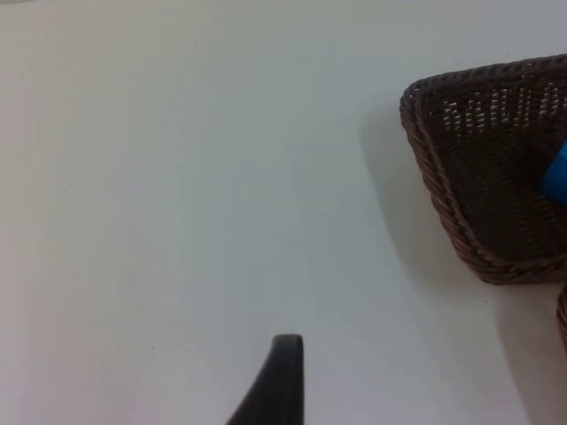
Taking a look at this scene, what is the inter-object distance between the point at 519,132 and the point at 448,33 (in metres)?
0.158

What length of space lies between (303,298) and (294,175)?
12.1 centimetres

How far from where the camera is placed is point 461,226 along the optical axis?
380mm

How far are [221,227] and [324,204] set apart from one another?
3.60 inches

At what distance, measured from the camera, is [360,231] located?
0.460 m

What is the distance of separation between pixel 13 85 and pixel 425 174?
422 millimetres

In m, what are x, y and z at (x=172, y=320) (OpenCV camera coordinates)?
(-0.089, 0.077, 0.422)

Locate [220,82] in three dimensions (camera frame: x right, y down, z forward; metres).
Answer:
(-0.068, -0.142, 0.555)

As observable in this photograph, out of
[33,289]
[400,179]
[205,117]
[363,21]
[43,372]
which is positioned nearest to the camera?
[43,372]

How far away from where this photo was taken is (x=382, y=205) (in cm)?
47.3

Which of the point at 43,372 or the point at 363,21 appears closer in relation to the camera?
the point at 43,372

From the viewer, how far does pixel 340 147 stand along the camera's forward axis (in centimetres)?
50.8

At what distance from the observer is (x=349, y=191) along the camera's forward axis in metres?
0.482

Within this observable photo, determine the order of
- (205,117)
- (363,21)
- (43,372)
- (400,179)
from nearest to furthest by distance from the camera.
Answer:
(43,372) → (400,179) → (205,117) → (363,21)

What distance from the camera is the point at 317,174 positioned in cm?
49.2

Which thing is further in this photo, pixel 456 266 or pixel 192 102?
pixel 192 102

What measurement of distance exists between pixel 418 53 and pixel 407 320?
11.70 inches

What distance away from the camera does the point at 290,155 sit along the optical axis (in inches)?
19.86

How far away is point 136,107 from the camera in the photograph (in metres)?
0.539

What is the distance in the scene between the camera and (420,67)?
22.03 inches

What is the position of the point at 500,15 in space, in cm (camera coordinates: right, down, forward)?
(23.3, -22.6, 59.9)

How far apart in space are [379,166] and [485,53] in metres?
0.188

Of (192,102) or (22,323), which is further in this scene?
(192,102)
